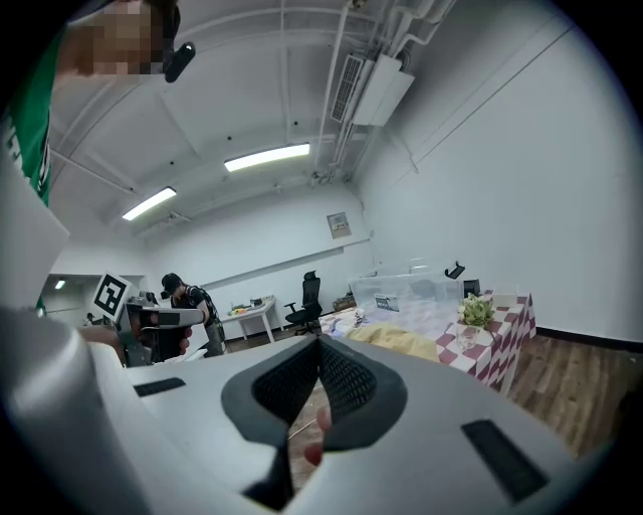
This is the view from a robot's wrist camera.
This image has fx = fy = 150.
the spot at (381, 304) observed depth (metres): 0.78
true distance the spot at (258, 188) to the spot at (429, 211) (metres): 3.02
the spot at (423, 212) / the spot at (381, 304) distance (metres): 1.78
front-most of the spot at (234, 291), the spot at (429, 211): spot at (429, 211)
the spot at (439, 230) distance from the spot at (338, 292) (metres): 2.34
